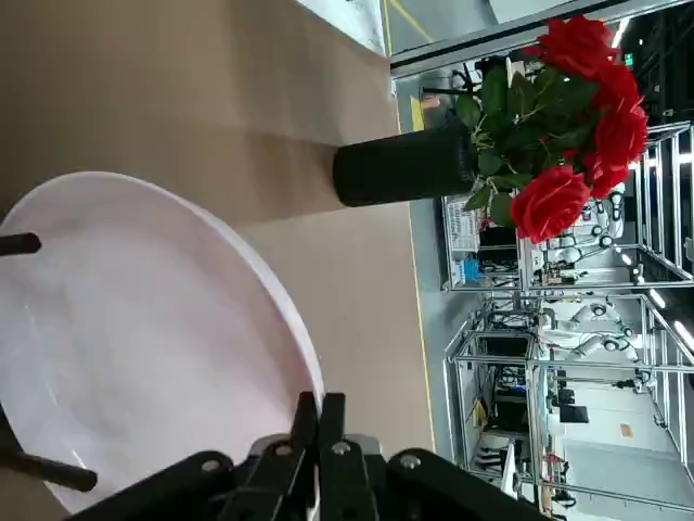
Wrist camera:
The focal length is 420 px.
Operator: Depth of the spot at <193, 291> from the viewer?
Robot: About 0.172m
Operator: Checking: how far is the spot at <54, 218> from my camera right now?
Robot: About 0.168m
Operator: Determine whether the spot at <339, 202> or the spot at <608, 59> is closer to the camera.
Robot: The spot at <608, 59>
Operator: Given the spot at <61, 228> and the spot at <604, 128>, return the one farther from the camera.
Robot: The spot at <604, 128>
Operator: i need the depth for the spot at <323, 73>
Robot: About 0.608m
